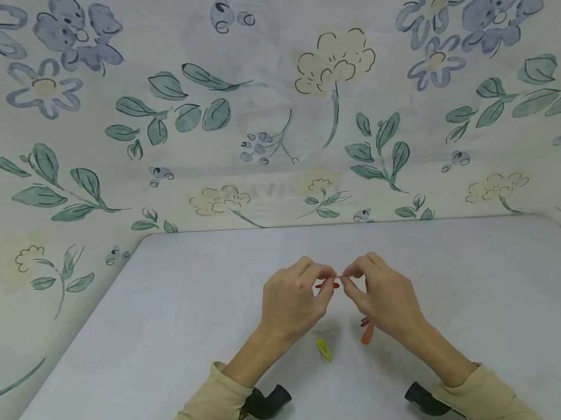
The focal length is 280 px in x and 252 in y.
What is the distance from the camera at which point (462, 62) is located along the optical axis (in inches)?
16.88

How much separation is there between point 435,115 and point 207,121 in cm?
41.6

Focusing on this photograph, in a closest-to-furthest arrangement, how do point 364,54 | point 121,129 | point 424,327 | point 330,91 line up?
point 424,327 → point 364,54 → point 330,91 → point 121,129

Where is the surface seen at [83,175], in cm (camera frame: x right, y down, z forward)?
(-35.8, -7.1, 57.3)

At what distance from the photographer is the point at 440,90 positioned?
1.518 ft

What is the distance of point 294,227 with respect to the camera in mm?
725

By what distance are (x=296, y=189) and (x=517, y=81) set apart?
45.8cm

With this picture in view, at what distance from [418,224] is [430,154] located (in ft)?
0.67

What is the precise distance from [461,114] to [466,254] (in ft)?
1.06

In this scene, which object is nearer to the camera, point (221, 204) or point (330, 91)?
point (330, 91)

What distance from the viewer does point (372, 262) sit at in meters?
0.38

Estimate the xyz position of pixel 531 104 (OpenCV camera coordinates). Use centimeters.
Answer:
(43.8, -20.7, 44.2)

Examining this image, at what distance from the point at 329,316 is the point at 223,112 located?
0.44 meters

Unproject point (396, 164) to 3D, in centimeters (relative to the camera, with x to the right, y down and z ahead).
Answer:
(24.1, -10.6, 56.3)

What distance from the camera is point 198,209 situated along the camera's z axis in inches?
26.60

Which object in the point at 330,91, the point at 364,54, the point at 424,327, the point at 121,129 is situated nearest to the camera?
the point at 424,327

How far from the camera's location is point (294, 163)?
1.895 ft

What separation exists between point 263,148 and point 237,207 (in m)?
0.18

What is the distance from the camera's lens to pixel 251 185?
62.4 cm

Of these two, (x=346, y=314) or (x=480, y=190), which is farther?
(x=480, y=190)

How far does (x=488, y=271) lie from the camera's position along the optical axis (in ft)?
1.72

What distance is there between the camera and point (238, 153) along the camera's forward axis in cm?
57.0

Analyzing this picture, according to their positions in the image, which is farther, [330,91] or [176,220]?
[176,220]
